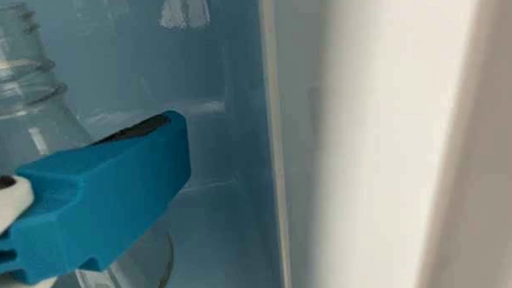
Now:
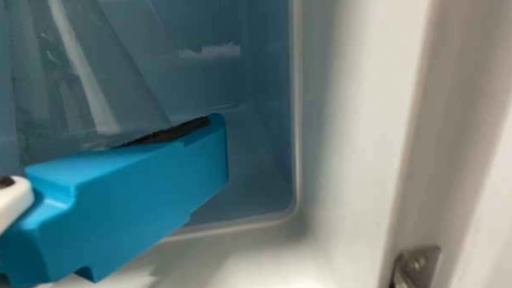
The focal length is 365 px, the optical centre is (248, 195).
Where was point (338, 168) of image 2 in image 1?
out of view
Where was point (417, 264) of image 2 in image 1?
out of view
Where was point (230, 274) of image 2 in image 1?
out of view
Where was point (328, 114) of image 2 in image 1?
[313, 268]
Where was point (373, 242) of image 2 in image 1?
out of view
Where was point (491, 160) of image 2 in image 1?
out of view
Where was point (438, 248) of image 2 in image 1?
out of view
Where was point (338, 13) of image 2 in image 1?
[315, 193]
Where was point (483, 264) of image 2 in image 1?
out of view
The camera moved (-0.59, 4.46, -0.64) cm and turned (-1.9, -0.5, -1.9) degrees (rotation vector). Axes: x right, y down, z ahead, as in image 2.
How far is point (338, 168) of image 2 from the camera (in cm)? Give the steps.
Same point in image 1: out of view, so can't triangulate
Depth by eye ≈ 11.6 cm
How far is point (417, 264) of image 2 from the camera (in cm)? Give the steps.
Same point in image 1: out of view, so can't triangulate
Depth by eye ≈ 9.3 cm
